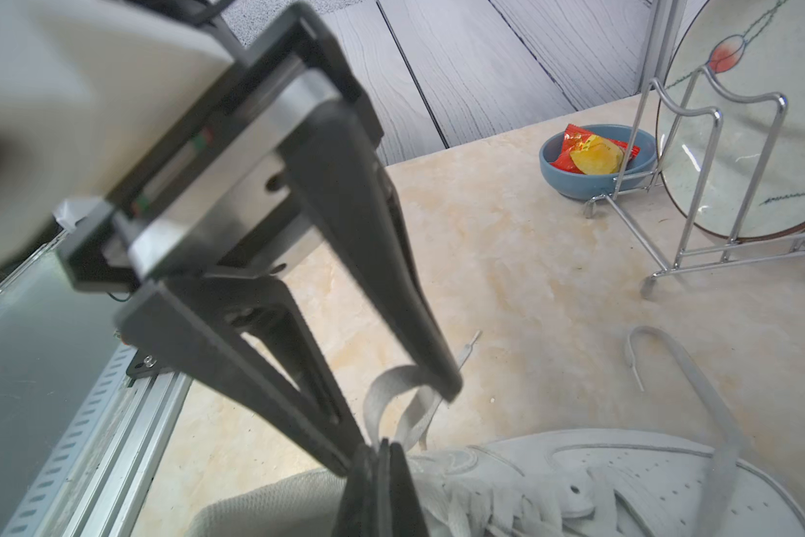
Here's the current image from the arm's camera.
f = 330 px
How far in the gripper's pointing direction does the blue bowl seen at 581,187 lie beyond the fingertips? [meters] 0.292 m
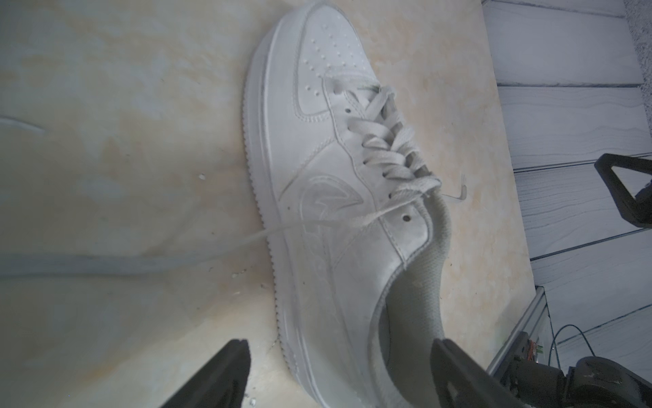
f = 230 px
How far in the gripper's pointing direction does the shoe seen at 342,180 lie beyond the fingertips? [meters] 0.064 m
